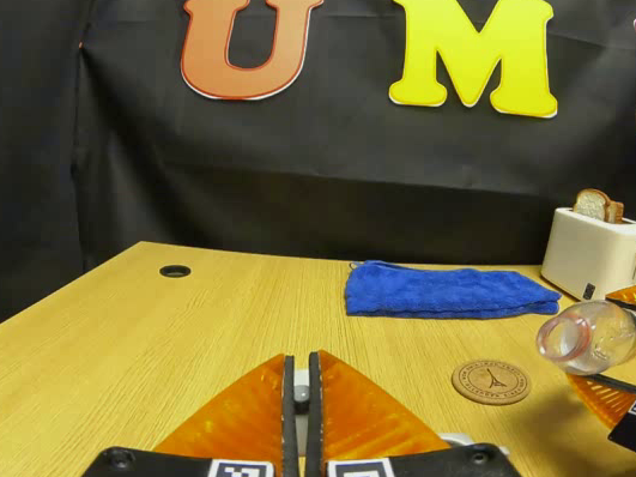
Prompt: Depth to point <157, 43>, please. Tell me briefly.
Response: About 677 mm.

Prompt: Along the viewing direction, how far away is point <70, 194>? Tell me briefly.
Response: Point <70, 194> sits about 737 mm away.

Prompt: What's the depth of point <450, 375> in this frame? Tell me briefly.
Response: Maybe 377 mm.

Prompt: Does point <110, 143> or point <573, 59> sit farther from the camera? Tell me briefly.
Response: I think point <110, 143>.

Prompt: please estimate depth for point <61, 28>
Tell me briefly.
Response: 581 mm or so.

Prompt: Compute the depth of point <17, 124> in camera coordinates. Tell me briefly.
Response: It's 571 mm away.

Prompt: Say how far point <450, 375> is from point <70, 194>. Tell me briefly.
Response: Estimated: 840 mm.

